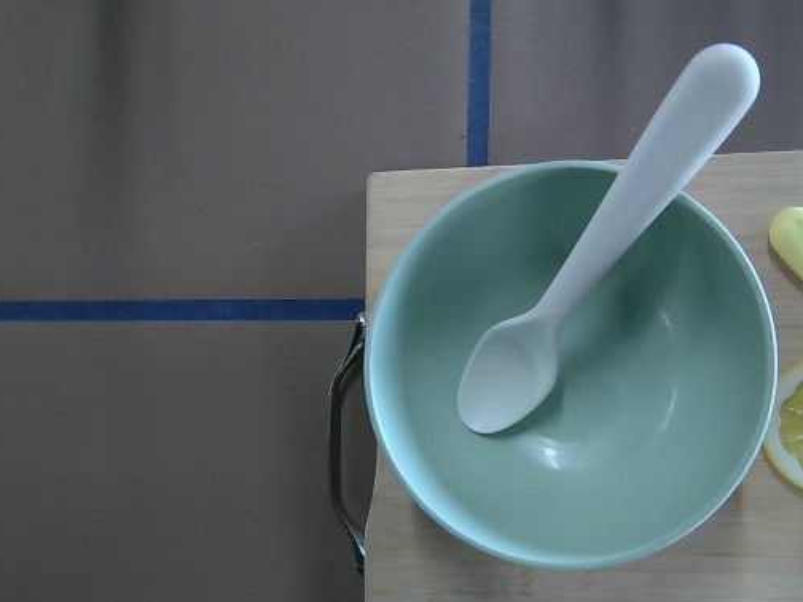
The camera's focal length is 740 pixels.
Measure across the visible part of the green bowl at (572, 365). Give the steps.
Physical span ≈ 13.6 cm
Edge pixels: (570, 163), (570, 567)
Span in pixels = 567 − 163 = 404 px
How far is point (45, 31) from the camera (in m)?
0.373
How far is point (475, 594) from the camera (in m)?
0.319
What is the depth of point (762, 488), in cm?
30.7
